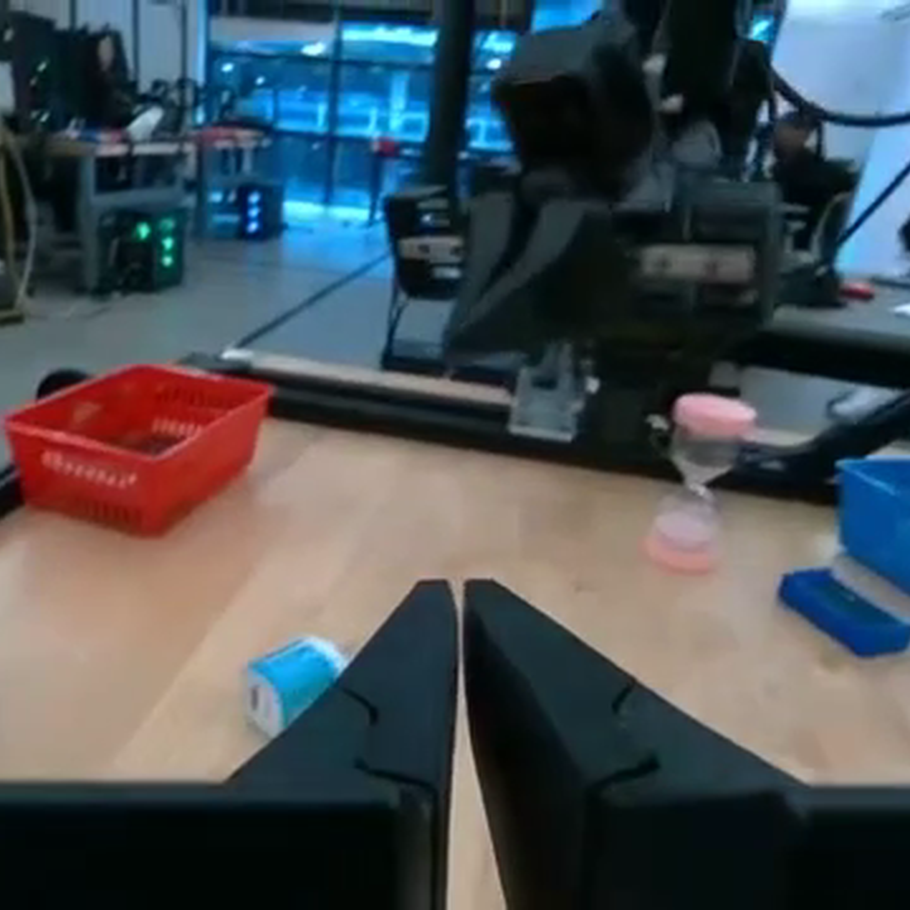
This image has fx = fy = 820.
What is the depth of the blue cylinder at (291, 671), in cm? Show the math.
Real size ~ 4.3 cm
Edges: (247, 716), (324, 639)
Size in pixels = sqrt((324 - 247)**2 + (716 - 639)**2) = 109 px
Distance from the camera = focal length * real size / size in pixels = 820 * 4.3 / 109 = 32.3 cm
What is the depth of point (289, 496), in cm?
53.7
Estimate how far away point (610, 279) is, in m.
0.33
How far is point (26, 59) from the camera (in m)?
3.72
